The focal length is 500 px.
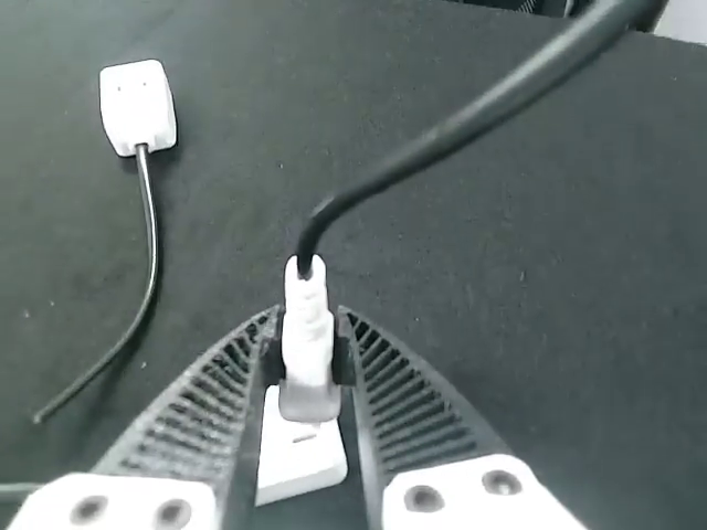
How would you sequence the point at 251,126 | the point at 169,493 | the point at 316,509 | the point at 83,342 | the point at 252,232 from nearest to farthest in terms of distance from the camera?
the point at 169,493 → the point at 316,509 → the point at 83,342 → the point at 252,232 → the point at 251,126

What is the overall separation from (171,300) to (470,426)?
131 mm

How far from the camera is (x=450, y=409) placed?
9.3cm

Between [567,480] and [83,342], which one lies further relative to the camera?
[83,342]

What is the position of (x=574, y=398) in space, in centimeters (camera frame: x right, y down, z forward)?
(7.2, 4.4, 15.9)

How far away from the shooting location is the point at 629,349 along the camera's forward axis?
169 mm

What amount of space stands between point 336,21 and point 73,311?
0.228m

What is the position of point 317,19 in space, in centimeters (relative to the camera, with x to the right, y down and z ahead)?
(-1.8, -14.8, 31.3)

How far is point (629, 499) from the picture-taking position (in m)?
0.141

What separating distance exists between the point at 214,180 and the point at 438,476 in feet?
0.585

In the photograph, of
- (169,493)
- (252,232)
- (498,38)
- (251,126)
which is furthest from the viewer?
(498,38)

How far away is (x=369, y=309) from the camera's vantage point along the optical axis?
0.594ft

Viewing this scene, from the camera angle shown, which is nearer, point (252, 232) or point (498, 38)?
point (252, 232)

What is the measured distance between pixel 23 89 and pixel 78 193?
10.1 cm

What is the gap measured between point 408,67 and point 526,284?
5.88 inches

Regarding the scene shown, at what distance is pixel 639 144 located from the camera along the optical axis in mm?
230

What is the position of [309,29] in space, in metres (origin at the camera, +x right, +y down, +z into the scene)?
(-0.023, -0.139, 0.305)

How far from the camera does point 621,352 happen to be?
16.8cm

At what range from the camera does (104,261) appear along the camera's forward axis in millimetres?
198

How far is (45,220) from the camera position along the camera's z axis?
0.213m

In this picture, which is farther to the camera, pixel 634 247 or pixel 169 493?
pixel 634 247

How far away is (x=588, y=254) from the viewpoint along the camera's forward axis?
19.3cm

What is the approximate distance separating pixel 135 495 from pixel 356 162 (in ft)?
0.584
